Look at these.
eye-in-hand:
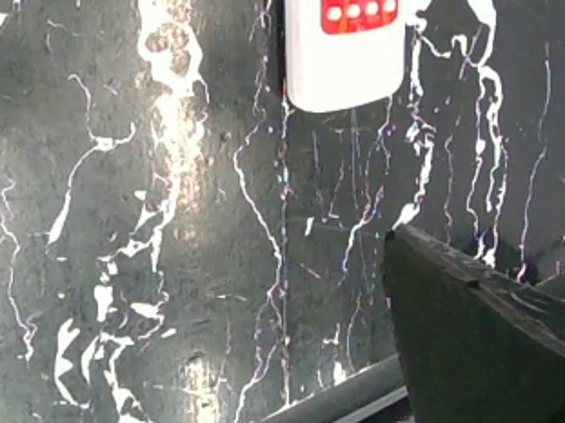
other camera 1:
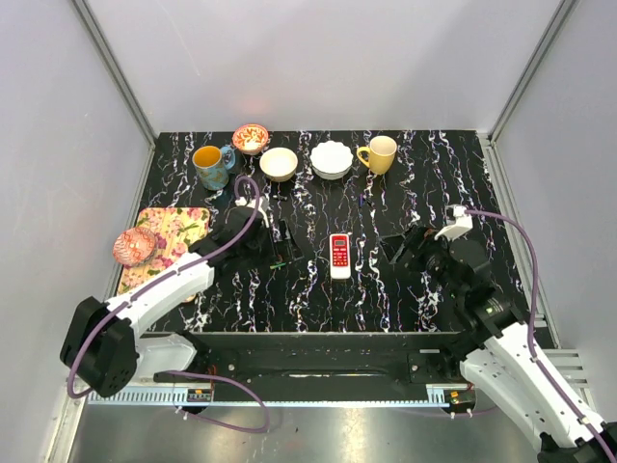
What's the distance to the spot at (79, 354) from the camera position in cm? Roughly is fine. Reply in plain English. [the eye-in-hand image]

The camera is 26 centimetres from the spot at (79, 354).

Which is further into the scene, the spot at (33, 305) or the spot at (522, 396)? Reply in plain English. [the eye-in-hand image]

Looks like the spot at (33, 305).

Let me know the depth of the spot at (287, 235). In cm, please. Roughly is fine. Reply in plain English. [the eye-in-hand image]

Estimated at 31 centimetres.

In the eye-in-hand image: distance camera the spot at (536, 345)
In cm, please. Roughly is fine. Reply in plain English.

Approximately 9 centimetres.

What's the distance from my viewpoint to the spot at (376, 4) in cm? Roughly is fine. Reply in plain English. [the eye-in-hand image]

Roughly 28 centimetres.

